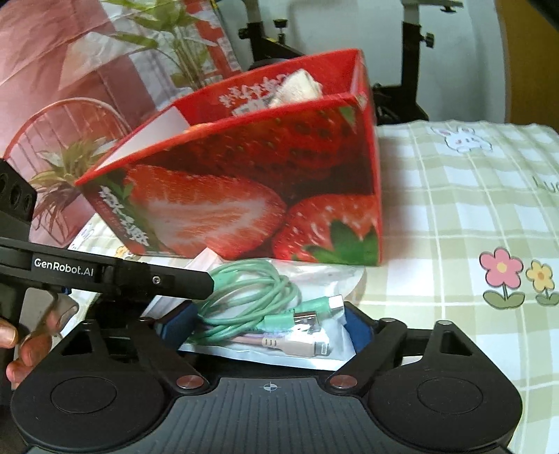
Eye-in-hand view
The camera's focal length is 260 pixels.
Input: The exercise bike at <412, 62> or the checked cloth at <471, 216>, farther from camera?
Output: The exercise bike
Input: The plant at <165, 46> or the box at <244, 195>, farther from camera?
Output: The plant
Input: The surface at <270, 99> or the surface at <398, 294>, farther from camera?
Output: The surface at <270, 99>
